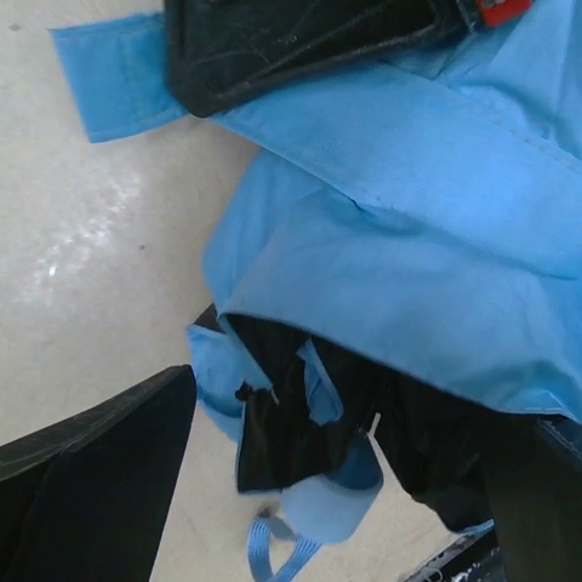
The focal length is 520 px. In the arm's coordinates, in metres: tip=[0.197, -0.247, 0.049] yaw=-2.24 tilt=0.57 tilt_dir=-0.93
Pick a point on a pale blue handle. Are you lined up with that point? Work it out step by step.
Pale blue handle: pixel (329, 503)
Where the gripper would land: (332, 379)
Gap right in the image ≈ -0.003 m
Gap up in the image ≈ -0.033 m
Image right, in the arm's axes = (cos(yaw), sin(yaw)) = (cos(-2.24), sin(-2.24)) = (-0.620, -0.784)
Image up, in the arm's axes = (-sin(yaw), cos(yaw)) = (0.784, -0.620)
Move = gap right × image right + gap up × image up = -0.003 × (-0.620, -0.784) + (-0.033) × (0.784, -0.620) = (-0.024, 0.023) m
Target = tip + move = (0.197, -0.247) + (-0.024, 0.023) = (0.173, -0.224) m
Distance to move = √((-0.024)² + 0.023²) = 0.033 m
Lined up (within 0.02 m)? 0.033 ≥ 0.02, so no
